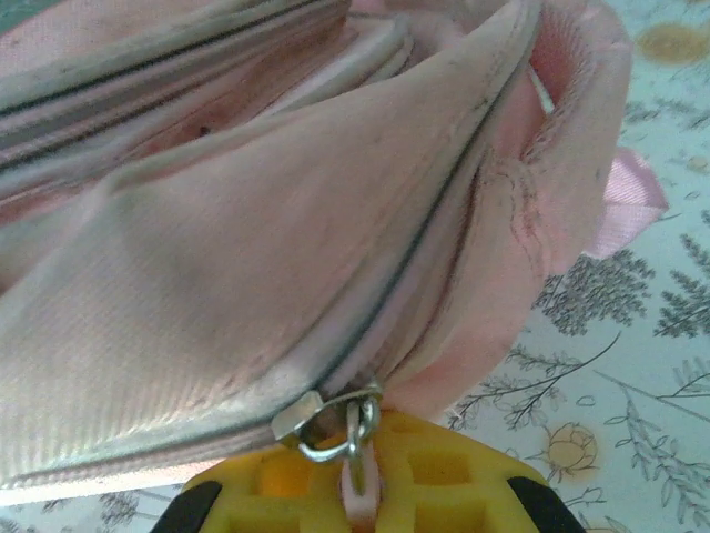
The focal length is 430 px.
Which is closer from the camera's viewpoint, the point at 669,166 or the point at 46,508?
the point at 46,508

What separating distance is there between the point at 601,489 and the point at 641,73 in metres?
0.233

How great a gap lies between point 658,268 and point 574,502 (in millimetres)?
111

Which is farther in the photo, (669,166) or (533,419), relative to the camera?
(669,166)

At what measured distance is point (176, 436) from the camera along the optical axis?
79mm

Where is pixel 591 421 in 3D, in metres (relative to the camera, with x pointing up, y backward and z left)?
(-0.062, -0.172, -0.093)

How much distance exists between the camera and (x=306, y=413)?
0.248ft

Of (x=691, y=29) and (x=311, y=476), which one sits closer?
(x=311, y=476)

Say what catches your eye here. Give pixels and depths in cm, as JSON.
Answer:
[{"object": "silver metal zip puller", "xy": [327, 428], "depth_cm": 8.1}]

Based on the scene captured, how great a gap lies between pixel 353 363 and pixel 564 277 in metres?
0.156

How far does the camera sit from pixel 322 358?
7.9cm

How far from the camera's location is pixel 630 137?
235mm

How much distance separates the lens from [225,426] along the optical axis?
78 millimetres

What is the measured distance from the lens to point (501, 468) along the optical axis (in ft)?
0.216

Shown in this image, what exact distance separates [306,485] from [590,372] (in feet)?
0.500

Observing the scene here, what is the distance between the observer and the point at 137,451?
80 mm

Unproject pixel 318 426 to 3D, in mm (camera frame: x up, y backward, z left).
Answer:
(-30, -80, 7)

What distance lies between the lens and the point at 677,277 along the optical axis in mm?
194
